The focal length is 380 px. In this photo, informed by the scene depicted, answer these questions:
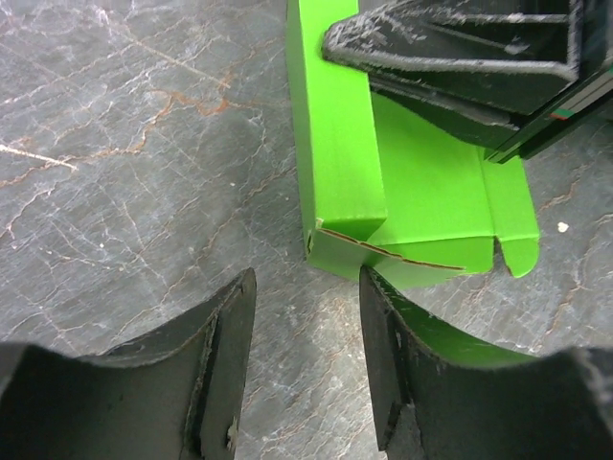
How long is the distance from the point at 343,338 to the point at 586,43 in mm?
152

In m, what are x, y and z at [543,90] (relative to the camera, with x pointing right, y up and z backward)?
(0.076, 0.046, -0.122)

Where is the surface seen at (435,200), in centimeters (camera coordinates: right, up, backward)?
(6.3, 1.5, -19.1)

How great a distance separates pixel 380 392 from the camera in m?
0.109

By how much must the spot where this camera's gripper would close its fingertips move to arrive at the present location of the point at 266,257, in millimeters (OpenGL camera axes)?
(-21, 6, -41)

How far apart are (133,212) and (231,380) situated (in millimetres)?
114

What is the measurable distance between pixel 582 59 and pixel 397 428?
0.125 m

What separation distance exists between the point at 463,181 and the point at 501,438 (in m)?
0.167

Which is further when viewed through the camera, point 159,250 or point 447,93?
point 159,250

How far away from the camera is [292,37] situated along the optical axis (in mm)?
167

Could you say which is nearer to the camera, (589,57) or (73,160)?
(589,57)

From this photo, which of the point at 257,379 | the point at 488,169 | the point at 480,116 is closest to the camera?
the point at 480,116

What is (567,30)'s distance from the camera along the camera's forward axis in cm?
12.5

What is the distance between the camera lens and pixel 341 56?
0.133 meters

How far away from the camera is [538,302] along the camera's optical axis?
0.213 metres

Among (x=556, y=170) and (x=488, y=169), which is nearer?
(x=488, y=169)

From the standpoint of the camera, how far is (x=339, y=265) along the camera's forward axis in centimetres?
17.1

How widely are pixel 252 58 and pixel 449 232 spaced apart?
14.6 centimetres

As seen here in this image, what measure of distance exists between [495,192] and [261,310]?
0.452 feet

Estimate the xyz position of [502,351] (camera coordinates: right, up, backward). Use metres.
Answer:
(0.037, -0.023, -0.073)

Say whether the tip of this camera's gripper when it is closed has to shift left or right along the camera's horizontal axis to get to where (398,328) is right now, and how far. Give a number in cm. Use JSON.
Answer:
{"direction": "right", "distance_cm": 2.3}

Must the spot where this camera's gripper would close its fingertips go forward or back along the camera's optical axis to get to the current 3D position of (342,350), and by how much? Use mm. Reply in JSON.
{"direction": "forward", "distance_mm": 37}

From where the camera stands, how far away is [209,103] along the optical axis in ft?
0.667

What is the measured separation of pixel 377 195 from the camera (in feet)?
0.422

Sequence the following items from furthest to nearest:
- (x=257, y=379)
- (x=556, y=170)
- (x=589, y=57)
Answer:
(x=556, y=170) → (x=257, y=379) → (x=589, y=57)

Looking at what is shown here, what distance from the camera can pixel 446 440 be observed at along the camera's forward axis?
0.207ft

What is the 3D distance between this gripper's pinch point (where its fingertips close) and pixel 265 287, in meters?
0.044
